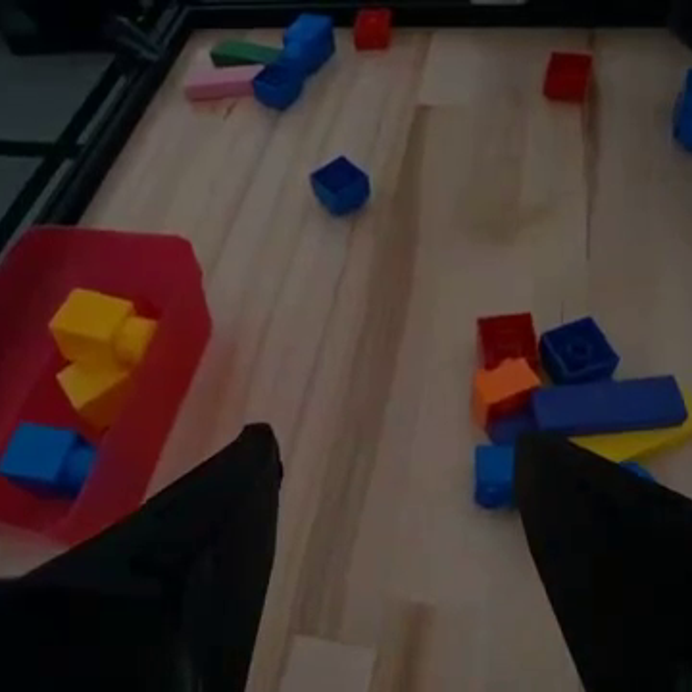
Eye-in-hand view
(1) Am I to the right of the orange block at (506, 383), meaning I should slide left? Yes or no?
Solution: No.
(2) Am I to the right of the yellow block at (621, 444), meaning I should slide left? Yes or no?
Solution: No.
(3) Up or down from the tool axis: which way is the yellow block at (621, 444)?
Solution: For pointing at the yellow block at (621, 444), the required vertical shift in the gripper frame is down.
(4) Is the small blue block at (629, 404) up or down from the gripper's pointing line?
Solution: You'd move down.
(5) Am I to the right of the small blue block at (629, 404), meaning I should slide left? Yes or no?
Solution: No.
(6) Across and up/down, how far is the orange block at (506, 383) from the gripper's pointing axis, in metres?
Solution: Move 0.074 metres to the right and 0.076 metres down.
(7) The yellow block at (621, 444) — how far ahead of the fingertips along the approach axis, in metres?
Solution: About 0.195 metres, forward only.
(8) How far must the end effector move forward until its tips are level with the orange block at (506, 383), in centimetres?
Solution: The orange block at (506, 383): 21.5 centimetres.
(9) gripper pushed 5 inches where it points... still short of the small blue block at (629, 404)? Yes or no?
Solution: Yes.
